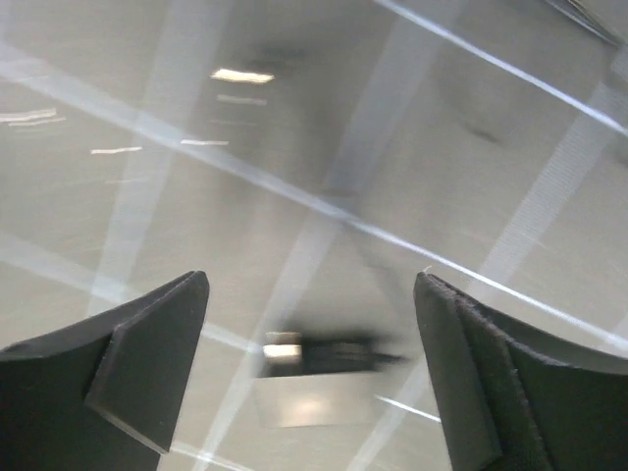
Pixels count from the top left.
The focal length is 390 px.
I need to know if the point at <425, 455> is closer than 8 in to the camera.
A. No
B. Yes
A
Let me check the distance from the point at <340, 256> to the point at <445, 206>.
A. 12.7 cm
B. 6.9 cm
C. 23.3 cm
B
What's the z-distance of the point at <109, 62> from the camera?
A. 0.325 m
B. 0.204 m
B
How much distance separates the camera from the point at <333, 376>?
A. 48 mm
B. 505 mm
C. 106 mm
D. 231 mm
D
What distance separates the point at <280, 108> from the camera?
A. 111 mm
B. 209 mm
B
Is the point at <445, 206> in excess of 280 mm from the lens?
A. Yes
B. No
B
